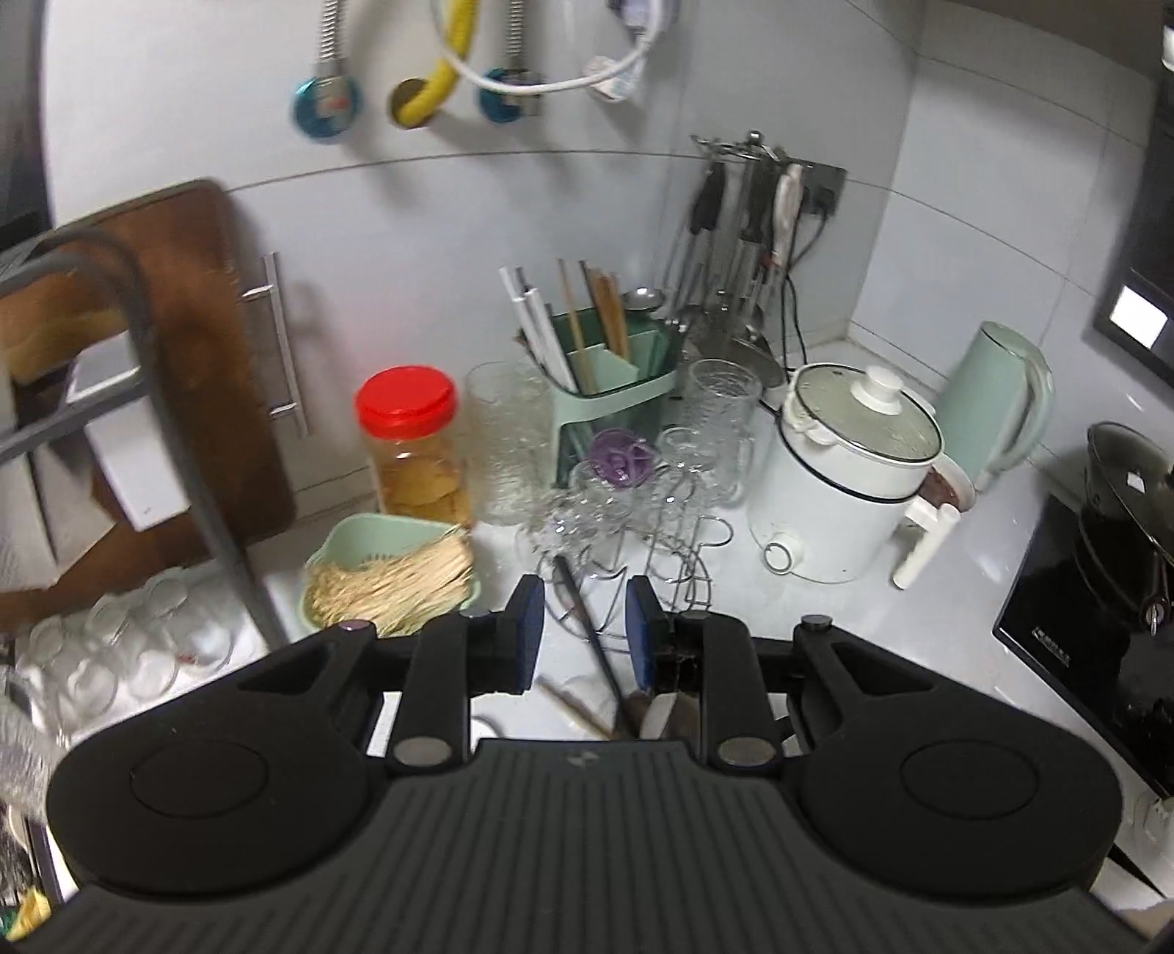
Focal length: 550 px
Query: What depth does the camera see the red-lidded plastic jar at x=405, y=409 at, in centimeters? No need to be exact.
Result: About 44 cm
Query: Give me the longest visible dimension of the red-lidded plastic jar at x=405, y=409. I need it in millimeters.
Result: About 141 mm
